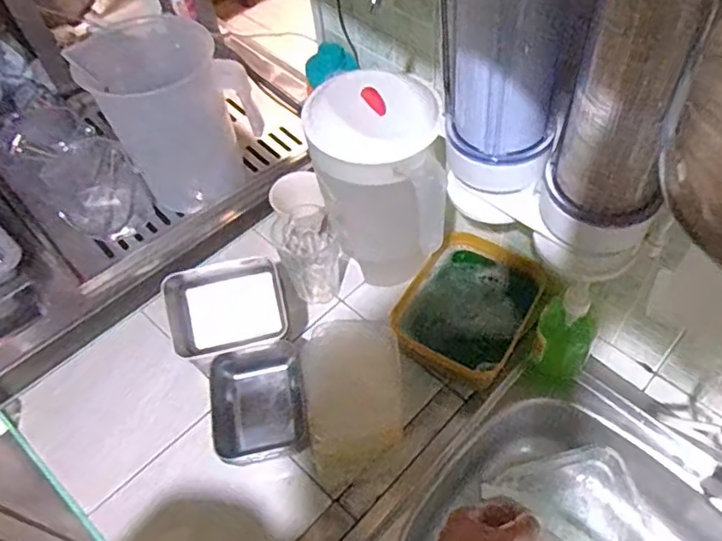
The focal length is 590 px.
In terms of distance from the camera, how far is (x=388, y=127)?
664 millimetres

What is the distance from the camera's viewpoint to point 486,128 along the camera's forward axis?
537 mm

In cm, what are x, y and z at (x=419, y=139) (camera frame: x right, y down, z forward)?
(6.8, -14.7, 65.5)

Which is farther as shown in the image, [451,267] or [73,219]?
[73,219]

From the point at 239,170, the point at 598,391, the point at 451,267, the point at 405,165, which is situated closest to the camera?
the point at 405,165

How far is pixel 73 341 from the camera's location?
3.094 feet

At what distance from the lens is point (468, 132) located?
0.567m

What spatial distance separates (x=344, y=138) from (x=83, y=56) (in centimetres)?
64.5

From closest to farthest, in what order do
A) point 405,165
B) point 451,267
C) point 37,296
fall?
point 405,165, point 451,267, point 37,296

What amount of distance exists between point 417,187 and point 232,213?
46.3cm

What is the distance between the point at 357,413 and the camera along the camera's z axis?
0.744 metres

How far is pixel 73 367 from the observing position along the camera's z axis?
851mm

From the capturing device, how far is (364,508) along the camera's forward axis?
2.275 ft

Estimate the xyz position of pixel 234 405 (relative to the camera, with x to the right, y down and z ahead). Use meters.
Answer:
(-0.151, 0.167, 0.749)

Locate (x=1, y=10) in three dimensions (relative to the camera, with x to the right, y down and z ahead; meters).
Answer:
(-0.678, -0.497, 1.223)

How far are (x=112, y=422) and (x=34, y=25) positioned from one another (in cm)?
93.4

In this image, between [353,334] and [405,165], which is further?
[353,334]

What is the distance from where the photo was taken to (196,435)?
0.743 meters

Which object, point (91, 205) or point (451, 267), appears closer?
point (451, 267)

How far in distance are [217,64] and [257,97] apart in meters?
0.201

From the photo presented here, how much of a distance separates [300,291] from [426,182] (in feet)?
0.866

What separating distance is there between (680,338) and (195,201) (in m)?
0.803

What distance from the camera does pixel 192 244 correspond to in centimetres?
101.4
